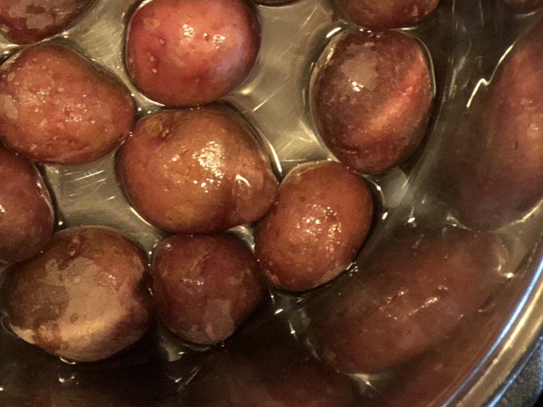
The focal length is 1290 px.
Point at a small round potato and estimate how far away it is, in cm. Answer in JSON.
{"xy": [196, 170], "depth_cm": 34.5}
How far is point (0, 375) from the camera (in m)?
0.36
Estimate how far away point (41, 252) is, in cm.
35.6
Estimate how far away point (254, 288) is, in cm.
35.2
